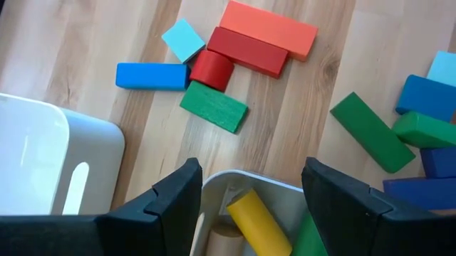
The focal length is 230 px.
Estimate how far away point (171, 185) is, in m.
0.077
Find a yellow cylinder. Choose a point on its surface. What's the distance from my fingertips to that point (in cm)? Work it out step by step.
Where the fingertips would meet: at (251, 170), depth ≈ 11.0 cm
Yellow cylinder: at (258, 222), depth ≈ 18.9 cm
Forward = object depth − fingertip depth = 18.9 − 11.0 = 7.9 cm
Right of the fingertips ≈ 1.3 cm
Down from the fingertips ≈ 5.7 cm
Total distance = √(forward² + right² + down²) = √(7.9² + 1.3² + 5.7²) = 9.8 cm
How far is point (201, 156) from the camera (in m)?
0.231
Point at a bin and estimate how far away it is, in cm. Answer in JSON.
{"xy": [102, 153], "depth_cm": 20.6}
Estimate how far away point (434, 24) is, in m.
0.210
